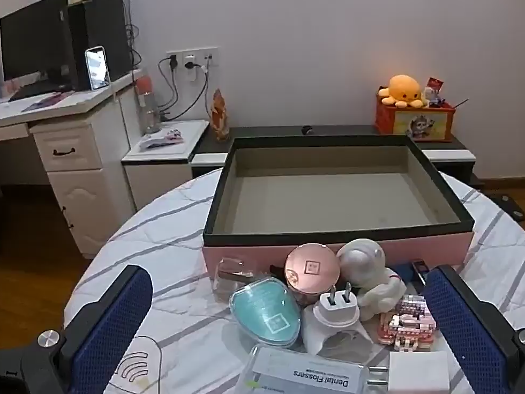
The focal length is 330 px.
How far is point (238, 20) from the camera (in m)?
1.34
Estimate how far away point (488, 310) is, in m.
0.07
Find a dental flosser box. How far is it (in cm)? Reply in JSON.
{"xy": [305, 388], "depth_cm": 19.3}
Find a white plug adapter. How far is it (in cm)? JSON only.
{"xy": [339, 307], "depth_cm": 23.6}
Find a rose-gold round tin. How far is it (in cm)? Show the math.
Position in the image: (311, 267)
Edges: (284, 269), (339, 269)
Apparent span = 339 - 284 = 55 px
True span ≈ 4.6 cm
Distance = focal length · true span / apparent span = 330 · 4.6 / 55 = 27.6 cm
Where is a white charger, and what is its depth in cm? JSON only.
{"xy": [417, 372], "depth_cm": 20.5}
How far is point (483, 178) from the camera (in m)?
1.72
